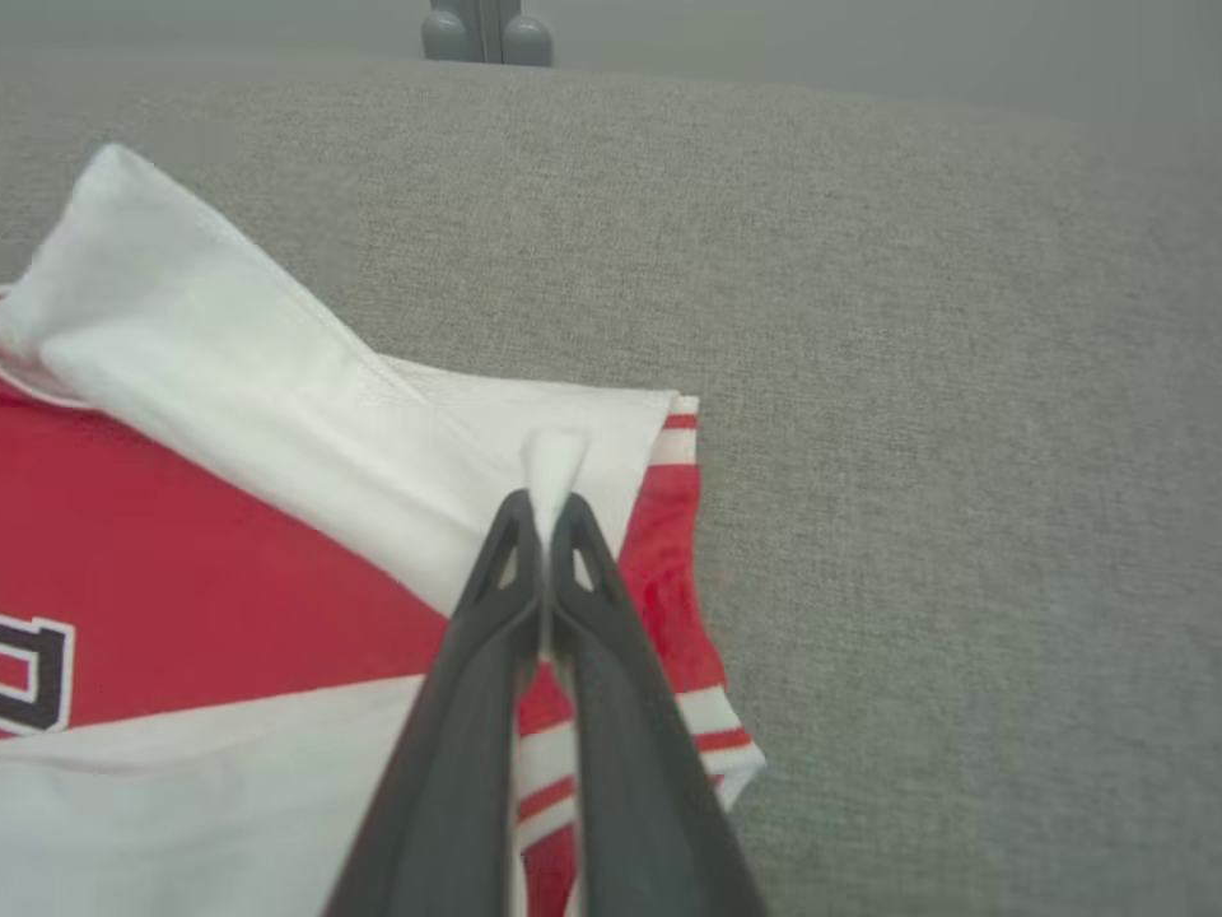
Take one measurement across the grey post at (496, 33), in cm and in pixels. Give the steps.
Actual size ≈ 10.6 cm
Edge pixels: (421, 33), (549, 33)
Size in the image = 549 - 421 = 128 px
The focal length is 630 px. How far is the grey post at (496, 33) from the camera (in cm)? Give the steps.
Depth = focal length · actual size / size in the image = 630 · 10.6 / 128 = 52.2 cm
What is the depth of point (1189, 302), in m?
0.191
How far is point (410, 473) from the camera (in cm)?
13.6
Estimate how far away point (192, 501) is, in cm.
15.8
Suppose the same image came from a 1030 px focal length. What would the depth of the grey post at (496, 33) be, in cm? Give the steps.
Depth = focal length · actual size / size in the image = 1030 · 10.6 / 128 = 85.3 cm
